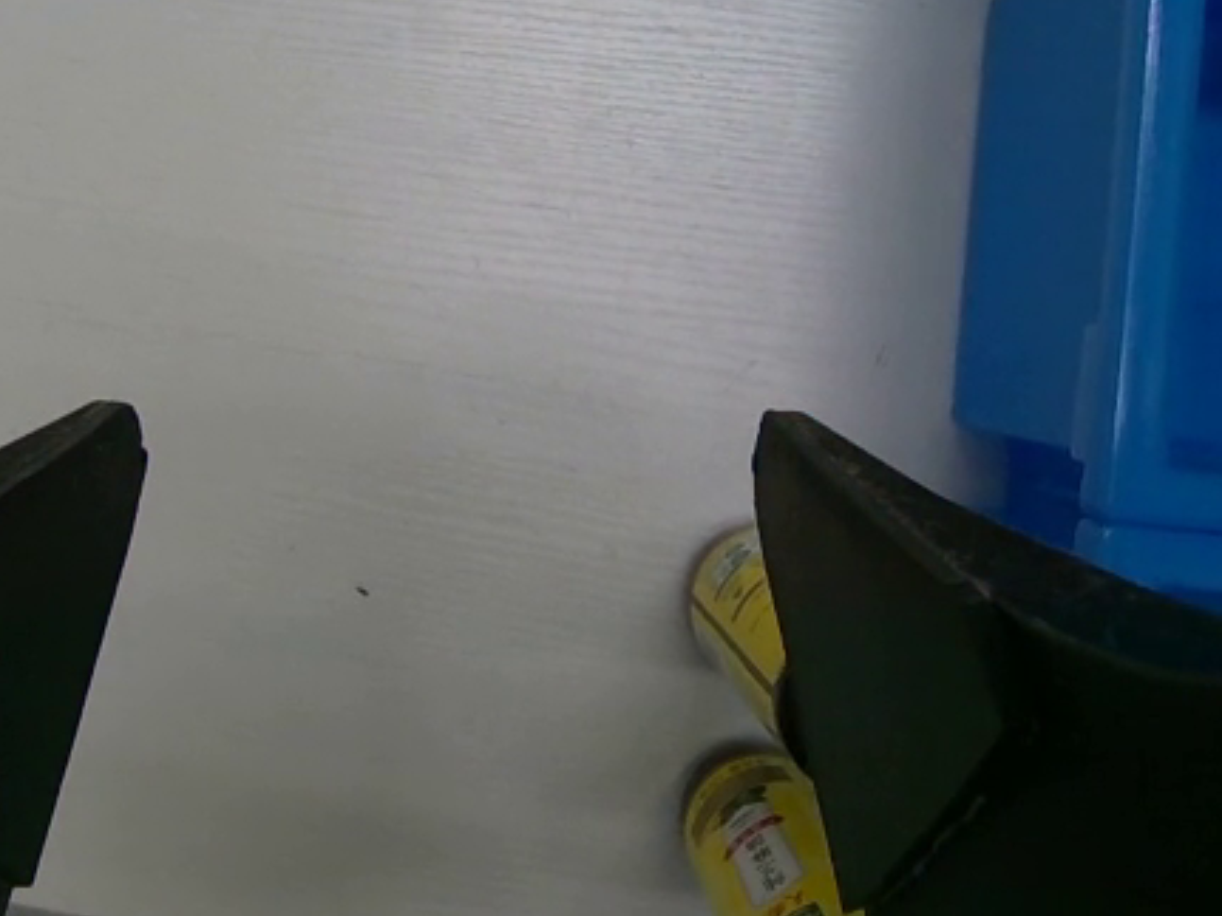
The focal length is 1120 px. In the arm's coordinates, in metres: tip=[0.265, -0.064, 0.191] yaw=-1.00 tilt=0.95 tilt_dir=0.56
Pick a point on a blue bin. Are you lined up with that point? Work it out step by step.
Blue bin: pixel (1217, 324)
Going straight down, the gripper lands at: (460, 406)
Offset right in the image ≈ 0.222 m
Offset up in the image ≈ 0.024 m
Image right, in the arm's axes = (cos(yaw), sin(yaw)) = (cos(-1.00), sin(-1.00)) = (0.540, -0.841)
Image up, in the arm's axes = (-sin(yaw), cos(yaw)) = (0.841, 0.540)
Move = offset right × image right + offset up × image up = 0.222 × (0.540, -0.841) + 0.024 × (0.841, 0.540) = (0.140, -0.174) m
Target = tip + move = (0.265, -0.064) + (0.140, -0.174) = (0.405, -0.238) m
Distance to move = √(0.140² + (-0.174)²) = 0.223 m
Lined up (within 0.02 m)? 0.223 ≥ 0.02, so no
